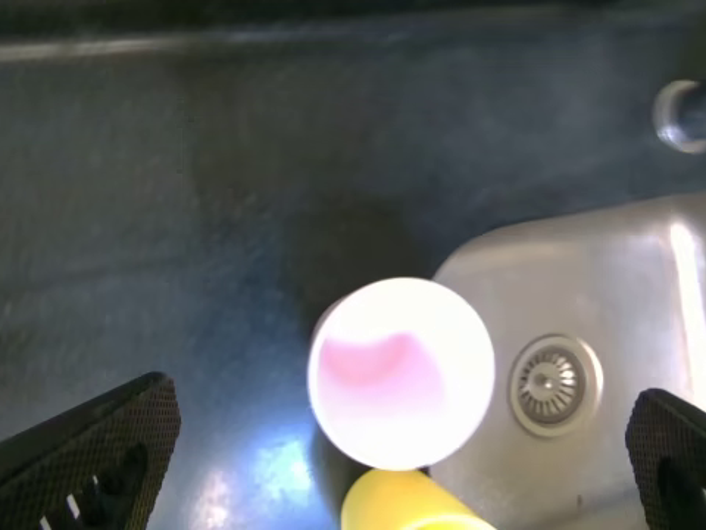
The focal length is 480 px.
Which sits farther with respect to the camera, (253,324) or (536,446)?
(536,446)

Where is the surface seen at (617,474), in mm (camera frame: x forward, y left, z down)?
(309, -178, 141)

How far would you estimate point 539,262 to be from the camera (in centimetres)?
29.8

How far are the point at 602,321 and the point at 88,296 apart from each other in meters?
0.30

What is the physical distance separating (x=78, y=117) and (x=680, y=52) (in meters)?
0.39

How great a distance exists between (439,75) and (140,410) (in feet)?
0.85

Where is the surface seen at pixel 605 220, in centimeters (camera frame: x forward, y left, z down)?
(31.0, -17.0, -3.0)

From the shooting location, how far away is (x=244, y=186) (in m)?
0.26

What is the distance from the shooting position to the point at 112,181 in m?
0.24

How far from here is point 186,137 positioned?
24.9 centimetres

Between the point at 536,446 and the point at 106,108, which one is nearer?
the point at 106,108

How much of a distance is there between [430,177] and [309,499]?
0.636 ft

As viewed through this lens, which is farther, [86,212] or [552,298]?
[552,298]

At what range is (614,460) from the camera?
30.9 centimetres

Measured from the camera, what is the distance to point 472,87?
0.954ft

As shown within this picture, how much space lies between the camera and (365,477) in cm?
26.1

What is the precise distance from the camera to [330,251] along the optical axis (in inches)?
10.53

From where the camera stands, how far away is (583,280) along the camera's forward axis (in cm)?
30.7

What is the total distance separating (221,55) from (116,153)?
7.5 cm

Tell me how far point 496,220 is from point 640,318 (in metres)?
0.13

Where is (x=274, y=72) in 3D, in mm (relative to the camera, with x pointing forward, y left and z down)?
(263, 43, -105)
